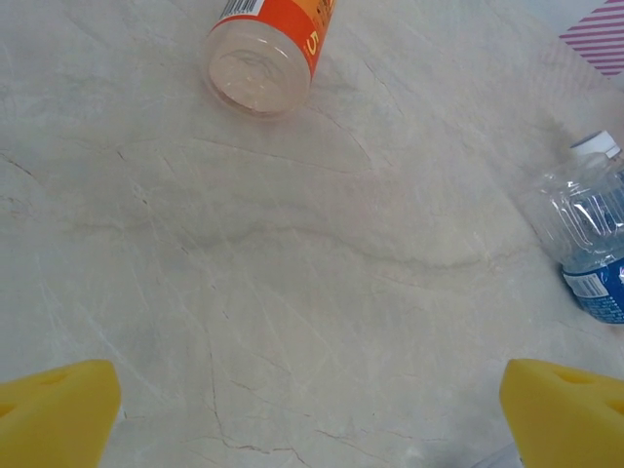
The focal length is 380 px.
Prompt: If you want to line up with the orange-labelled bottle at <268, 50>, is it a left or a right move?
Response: left

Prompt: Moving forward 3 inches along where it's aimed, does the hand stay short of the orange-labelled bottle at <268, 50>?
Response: yes

